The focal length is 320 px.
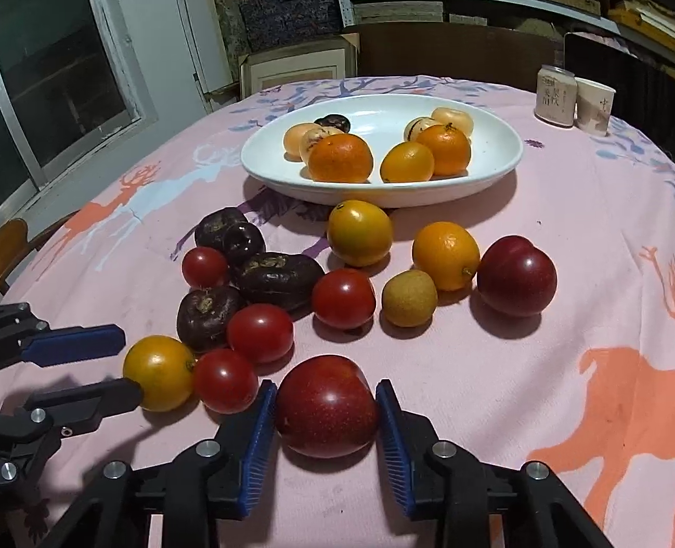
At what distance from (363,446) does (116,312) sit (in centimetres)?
20.1

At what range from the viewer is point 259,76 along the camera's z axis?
1380 mm

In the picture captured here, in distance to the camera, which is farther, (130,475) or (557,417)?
(557,417)

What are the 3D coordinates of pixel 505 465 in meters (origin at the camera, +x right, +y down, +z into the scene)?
(0.066, 0.071, 0.094)

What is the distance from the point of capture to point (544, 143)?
0.309 meters

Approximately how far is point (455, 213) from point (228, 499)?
0.717 feet

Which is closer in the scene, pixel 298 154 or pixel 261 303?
pixel 261 303

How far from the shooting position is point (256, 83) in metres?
1.404

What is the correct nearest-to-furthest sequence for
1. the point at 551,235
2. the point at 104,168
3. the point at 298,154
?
the point at 551,235 → the point at 298,154 → the point at 104,168

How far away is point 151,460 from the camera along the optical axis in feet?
0.377

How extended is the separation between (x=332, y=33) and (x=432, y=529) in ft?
5.554

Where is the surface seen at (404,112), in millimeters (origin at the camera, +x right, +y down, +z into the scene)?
(82, -200, 352)

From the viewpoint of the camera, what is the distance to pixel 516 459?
0.094m

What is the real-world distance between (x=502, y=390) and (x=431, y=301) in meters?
0.053

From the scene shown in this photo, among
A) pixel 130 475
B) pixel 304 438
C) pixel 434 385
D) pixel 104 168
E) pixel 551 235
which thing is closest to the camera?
pixel 130 475

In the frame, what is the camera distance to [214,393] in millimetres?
119

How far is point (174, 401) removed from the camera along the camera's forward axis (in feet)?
0.415

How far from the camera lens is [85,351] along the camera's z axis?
122mm

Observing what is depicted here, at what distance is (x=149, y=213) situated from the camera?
0.969 feet

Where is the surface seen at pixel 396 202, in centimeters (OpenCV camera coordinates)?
(3.7, -4.6, 19.8)

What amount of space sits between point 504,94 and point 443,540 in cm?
64.1

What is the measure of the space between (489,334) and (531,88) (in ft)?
4.394

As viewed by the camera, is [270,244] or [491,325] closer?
[491,325]
